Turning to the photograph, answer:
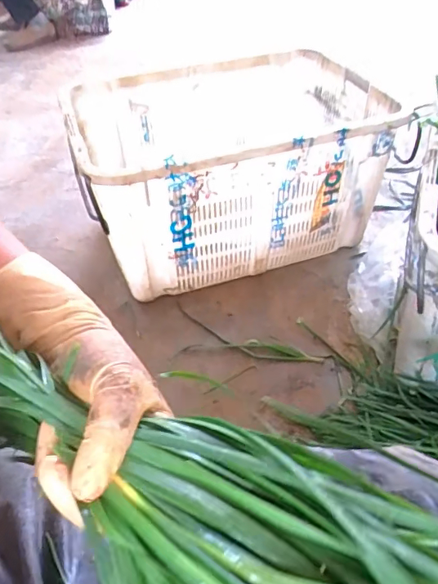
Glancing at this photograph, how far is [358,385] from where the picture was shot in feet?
2.934

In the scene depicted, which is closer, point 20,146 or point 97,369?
point 97,369

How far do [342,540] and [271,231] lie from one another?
2.736 ft

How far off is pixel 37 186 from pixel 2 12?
100.6 cm

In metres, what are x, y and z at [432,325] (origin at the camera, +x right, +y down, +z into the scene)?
(0.323, 0.050, 0.715)

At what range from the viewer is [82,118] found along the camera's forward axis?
1157 mm

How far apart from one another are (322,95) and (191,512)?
1.152 meters

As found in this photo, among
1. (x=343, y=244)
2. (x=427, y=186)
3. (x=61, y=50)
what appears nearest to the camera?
(x=427, y=186)

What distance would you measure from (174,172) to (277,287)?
1.265 feet

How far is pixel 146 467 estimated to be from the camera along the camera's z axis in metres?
0.236

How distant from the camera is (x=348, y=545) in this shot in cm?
21.3

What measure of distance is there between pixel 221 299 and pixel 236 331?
0.096m

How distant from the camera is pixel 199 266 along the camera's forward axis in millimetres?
1026

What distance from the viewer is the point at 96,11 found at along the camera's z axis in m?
1.796

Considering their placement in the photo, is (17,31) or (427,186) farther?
(17,31)

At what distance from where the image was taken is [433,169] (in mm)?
752

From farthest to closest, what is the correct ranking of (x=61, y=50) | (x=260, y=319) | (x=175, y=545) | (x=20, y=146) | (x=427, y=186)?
(x=61, y=50)
(x=20, y=146)
(x=260, y=319)
(x=427, y=186)
(x=175, y=545)

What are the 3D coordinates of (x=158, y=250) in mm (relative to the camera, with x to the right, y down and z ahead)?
(-124, -84, 964)

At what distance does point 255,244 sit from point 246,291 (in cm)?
11.4

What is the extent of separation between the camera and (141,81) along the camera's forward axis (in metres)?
1.116

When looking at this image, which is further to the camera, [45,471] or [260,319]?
[260,319]

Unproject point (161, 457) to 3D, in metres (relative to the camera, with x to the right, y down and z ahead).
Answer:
(-0.029, 0.083, 0.238)

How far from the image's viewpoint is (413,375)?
81.1 centimetres
